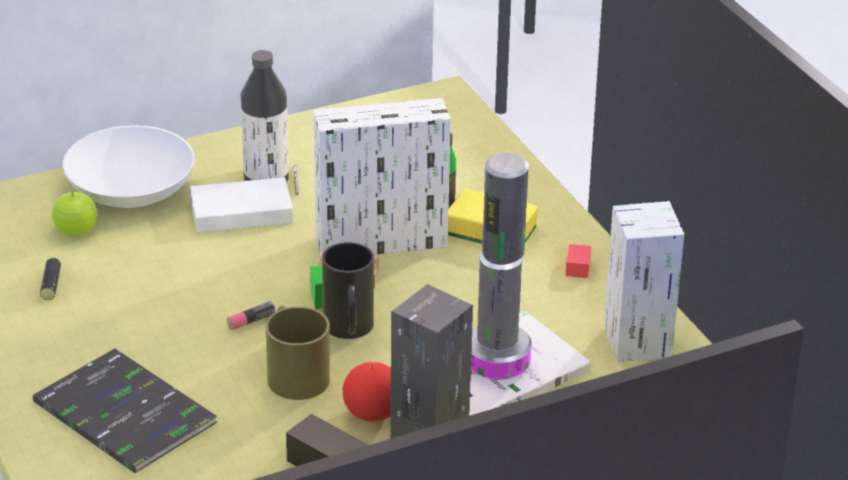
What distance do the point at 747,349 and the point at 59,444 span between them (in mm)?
848

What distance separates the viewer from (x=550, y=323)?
114.77 inches

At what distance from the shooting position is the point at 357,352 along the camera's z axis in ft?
9.377

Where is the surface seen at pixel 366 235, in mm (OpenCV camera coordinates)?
(-79, -6, 3016)

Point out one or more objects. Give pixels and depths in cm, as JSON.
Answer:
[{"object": "book", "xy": [125, 410], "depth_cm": 273.8}, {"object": "box", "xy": [430, 361], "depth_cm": 258.8}]

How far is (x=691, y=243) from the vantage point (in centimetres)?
341.9

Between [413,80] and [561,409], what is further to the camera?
[413,80]

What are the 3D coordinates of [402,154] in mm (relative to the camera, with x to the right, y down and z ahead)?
(-29, -115, 2952)

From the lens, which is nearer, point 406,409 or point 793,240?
point 406,409

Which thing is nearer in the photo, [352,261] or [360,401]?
[360,401]

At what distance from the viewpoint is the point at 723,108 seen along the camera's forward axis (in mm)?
3228

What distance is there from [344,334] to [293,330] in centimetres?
9.2

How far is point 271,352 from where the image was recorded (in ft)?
9.031

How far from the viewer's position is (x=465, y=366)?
264.4cm

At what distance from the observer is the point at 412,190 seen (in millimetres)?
2989

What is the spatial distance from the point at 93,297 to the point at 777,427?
3.020 feet

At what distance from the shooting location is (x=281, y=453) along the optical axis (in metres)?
2.691

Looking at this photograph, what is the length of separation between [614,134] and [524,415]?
1.106 m
